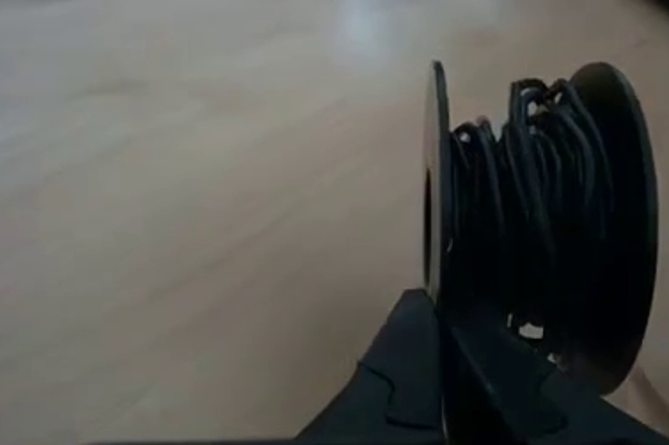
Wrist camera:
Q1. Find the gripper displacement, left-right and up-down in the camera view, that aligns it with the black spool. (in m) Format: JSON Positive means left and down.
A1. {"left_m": -0.019, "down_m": -0.021}

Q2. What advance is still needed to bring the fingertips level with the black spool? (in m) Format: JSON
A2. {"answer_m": 0.010}

